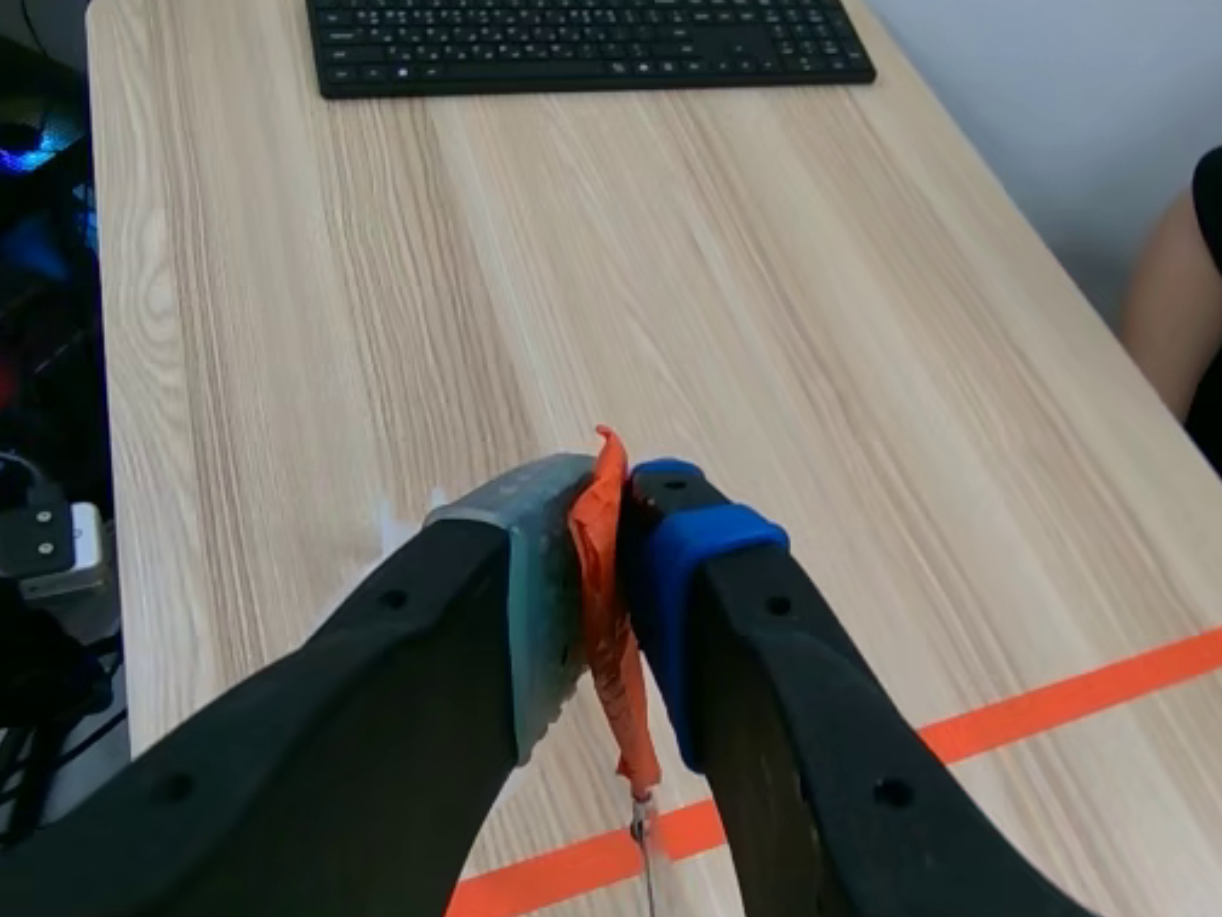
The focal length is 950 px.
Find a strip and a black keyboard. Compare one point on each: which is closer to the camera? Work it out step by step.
Strip: at (503, 893), depth ~ 38.0 cm
Black keyboard: at (393, 37), depth ~ 65.0 cm
Comparison: 38.0 < 65.0
Answer: strip
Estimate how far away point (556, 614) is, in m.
0.114
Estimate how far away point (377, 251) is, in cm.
55.8
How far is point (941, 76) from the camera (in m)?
0.851
